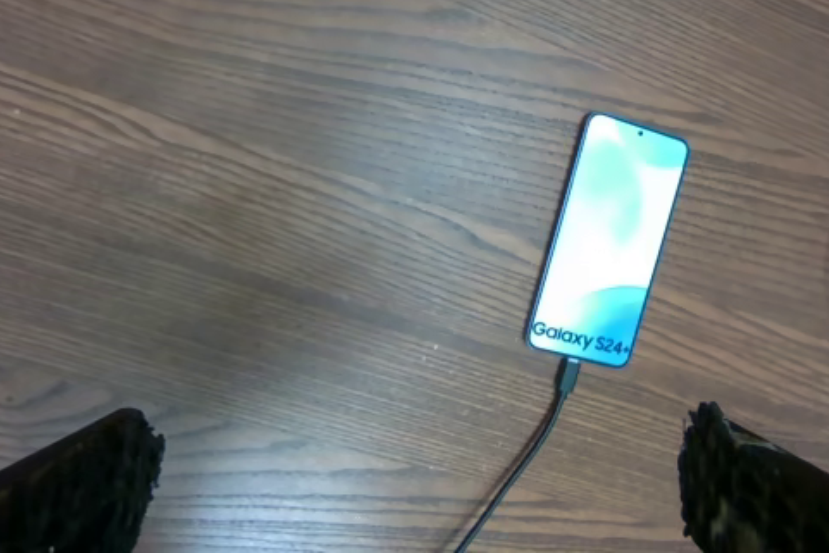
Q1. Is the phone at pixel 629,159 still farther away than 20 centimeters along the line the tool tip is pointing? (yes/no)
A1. Yes

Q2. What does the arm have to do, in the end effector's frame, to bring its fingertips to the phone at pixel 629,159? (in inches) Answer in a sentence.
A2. In the end effector's own frame, reaching the phone at pixel 629,159 takes a move of 5.2 inches to the right, 1.5 inches down and 10.9 inches forward.

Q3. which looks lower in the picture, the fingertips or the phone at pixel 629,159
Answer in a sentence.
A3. In the picture, the fingertips appear lower than the phone at pixel 629,159.

